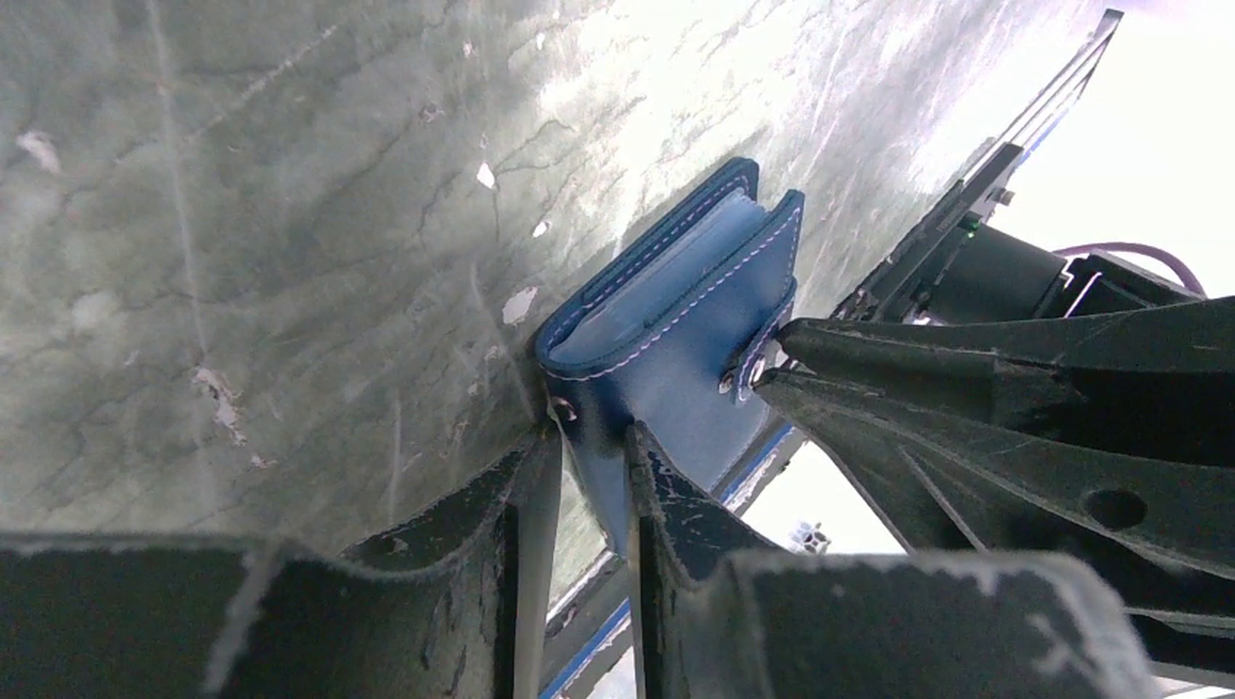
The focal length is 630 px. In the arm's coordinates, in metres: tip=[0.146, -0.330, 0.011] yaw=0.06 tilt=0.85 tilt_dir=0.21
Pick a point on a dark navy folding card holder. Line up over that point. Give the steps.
Dark navy folding card holder: pixel (675, 372)
Going straight down, the gripper lands at: (590, 427)
Offset right in the picture ≈ 0.018 m
Offset up in the picture ≈ 0.012 m
Picture right, in the arm's axes = (cos(yaw), sin(yaw)) = (cos(0.06), sin(0.06)) = (0.998, 0.060)
Picture up, in the arm's axes = (-sin(yaw), cos(yaw)) = (-0.060, 0.998)
Move = offset right × picture right + offset up × picture up = 0.018 × (0.998, 0.060) + 0.012 × (-0.060, 0.998) = (0.017, 0.013) m
New position = tip + move = (0.146, -0.330) + (0.017, 0.013) = (0.163, -0.317) m
Length of the move = √(0.017² + 0.013²) = 0.021 m
Lined up before moving (within 0.02 m)? 0.021 ≥ 0.02, so no
